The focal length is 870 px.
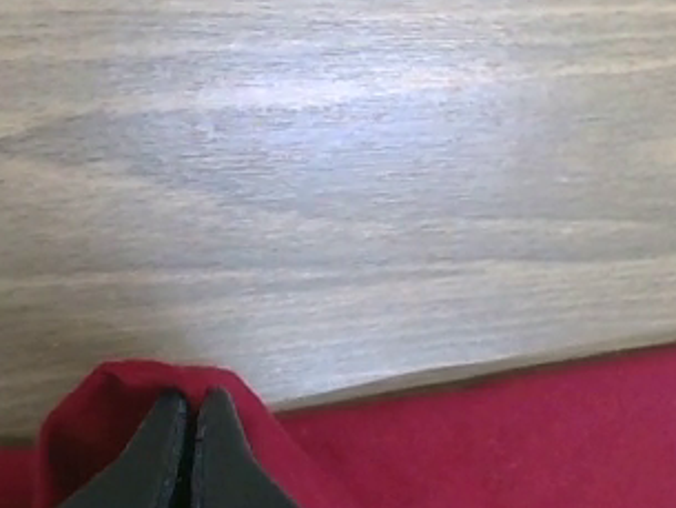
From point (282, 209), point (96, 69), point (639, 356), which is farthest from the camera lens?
point (639, 356)

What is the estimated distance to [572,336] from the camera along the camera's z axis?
0.809ft

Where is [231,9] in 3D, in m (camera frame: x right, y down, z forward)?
(-0.023, -0.053, 0.191)

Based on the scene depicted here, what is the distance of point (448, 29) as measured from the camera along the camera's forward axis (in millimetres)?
215

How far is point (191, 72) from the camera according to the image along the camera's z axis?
189 millimetres

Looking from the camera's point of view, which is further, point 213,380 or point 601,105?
point 601,105

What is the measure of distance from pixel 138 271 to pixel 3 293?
30mm

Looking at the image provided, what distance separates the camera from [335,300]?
0.700ft

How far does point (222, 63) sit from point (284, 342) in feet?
0.22

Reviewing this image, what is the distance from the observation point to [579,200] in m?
0.24

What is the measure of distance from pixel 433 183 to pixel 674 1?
0.08 meters

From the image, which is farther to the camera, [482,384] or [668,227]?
[668,227]

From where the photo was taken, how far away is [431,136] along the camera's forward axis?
21.7cm

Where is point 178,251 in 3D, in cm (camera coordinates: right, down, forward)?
(-3.6, -0.1, 19.4)

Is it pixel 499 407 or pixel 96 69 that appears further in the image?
pixel 499 407

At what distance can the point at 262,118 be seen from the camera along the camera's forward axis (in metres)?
0.20

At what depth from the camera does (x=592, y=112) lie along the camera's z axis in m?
0.24

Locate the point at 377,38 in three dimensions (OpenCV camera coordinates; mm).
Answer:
(9, -50, 207)

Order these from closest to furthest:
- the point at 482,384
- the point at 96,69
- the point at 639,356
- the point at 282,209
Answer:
1. the point at 96,69
2. the point at 282,209
3. the point at 482,384
4. the point at 639,356

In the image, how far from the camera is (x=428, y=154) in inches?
8.57

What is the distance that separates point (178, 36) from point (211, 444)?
106mm

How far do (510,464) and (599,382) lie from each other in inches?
1.35

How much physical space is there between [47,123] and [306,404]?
0.301 ft
